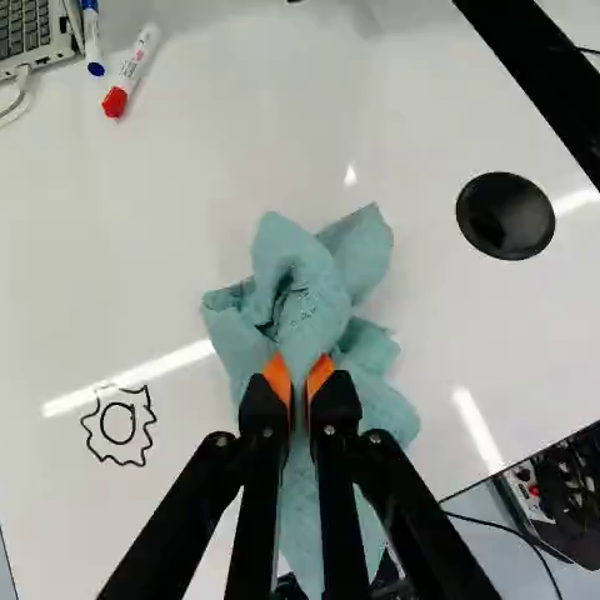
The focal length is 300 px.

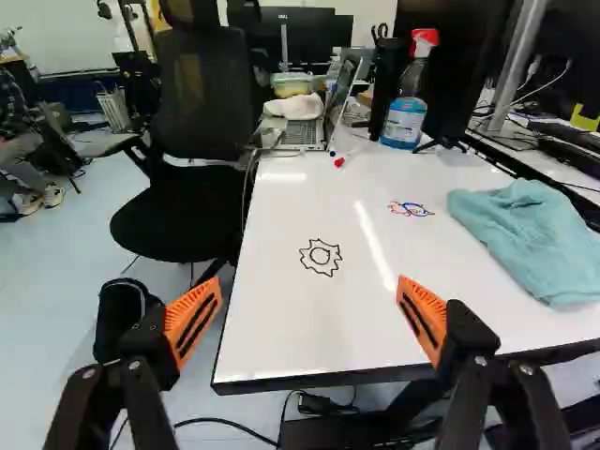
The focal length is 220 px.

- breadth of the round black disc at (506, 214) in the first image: 91 mm
